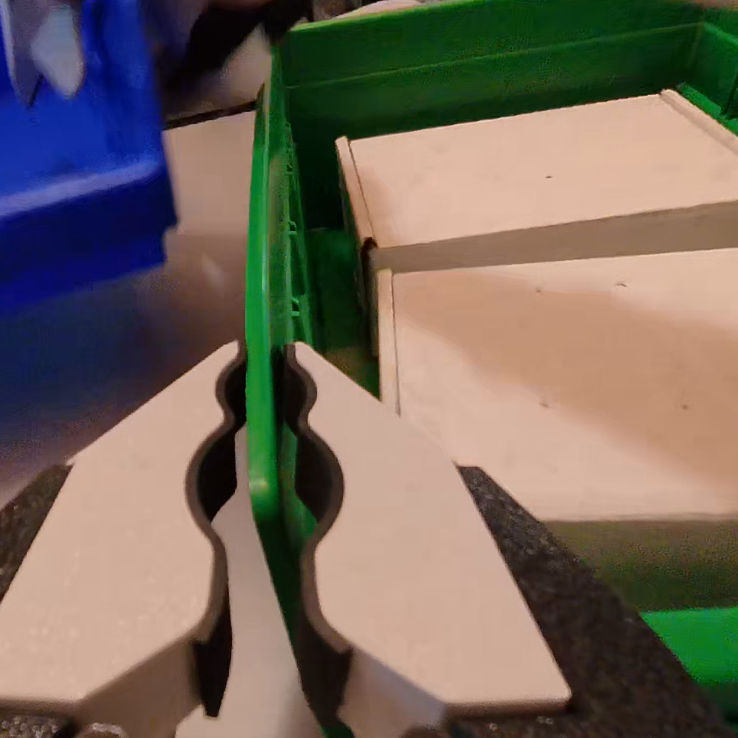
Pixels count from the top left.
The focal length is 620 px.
<question>Hey, which is nearer the camera, the point at (x=244, y=405) or the green bin at (x=487, y=54)?</question>
<answer>the point at (x=244, y=405)</answer>
<question>Hey, which is nearer the camera, the point at (x=402, y=337) or the point at (x=148, y=569)?</question>
<answer>the point at (x=148, y=569)</answer>
<question>Hey, which is nearer the camera, the point at (x=286, y=447) or the point at (x=194, y=290)?</question>
<answer>the point at (x=286, y=447)</answer>
<question>Hey, which is nearer the camera, the point at (x=411, y=77) or the point at (x=581, y=419)?</question>
<answer>the point at (x=581, y=419)</answer>
